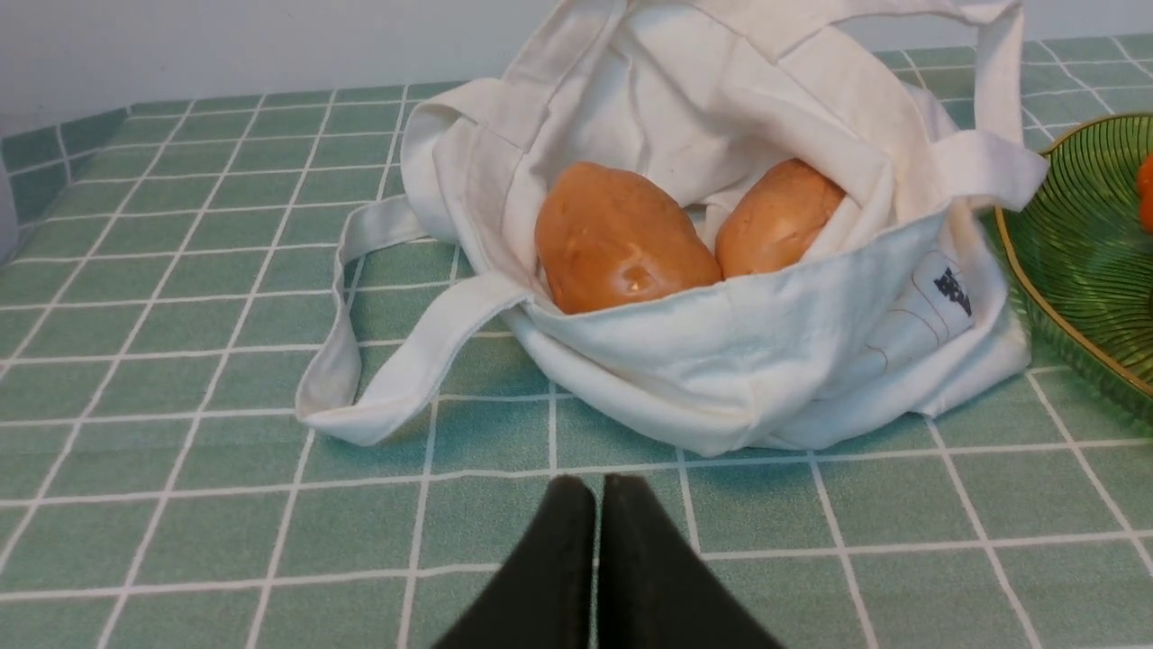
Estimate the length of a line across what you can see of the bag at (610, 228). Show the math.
Real size: about 28.4 cm
Edges: (346, 228), (979, 228)
Size in the image = 979 - 346 = 633 px
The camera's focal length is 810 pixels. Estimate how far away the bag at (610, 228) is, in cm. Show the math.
Distance from the camera = focal length * real size / size in the image = 810 * 28.4 / 633 = 36.3 cm
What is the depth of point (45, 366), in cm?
35.2
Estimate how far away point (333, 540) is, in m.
0.279
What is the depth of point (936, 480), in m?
0.286
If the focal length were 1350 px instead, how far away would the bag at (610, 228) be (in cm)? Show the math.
Distance from the camera = focal length * real size / size in the image = 1350 * 28.4 / 633 = 60.6 cm
